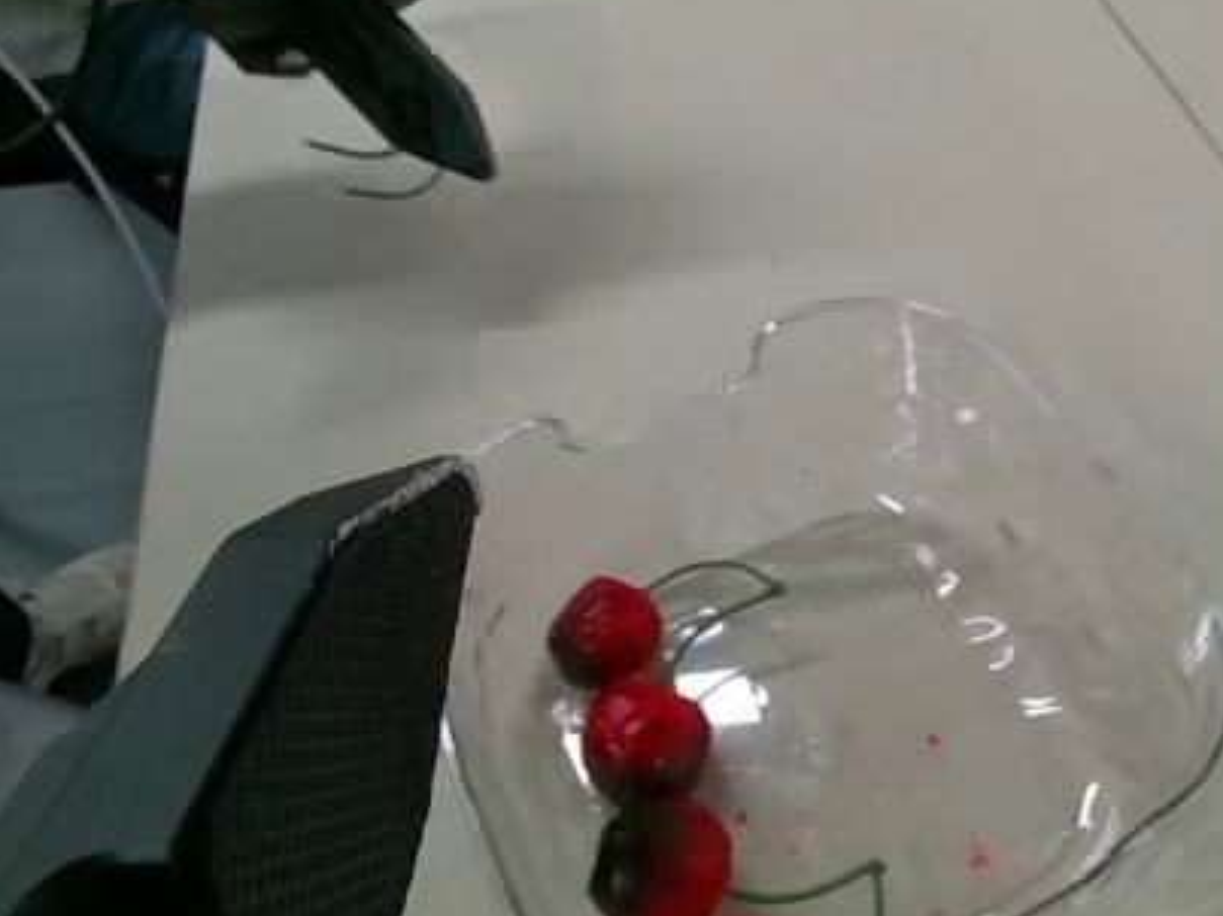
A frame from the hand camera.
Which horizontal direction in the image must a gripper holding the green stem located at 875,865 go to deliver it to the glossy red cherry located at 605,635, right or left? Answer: left
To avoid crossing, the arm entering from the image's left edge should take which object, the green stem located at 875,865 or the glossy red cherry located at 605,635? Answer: the glossy red cherry
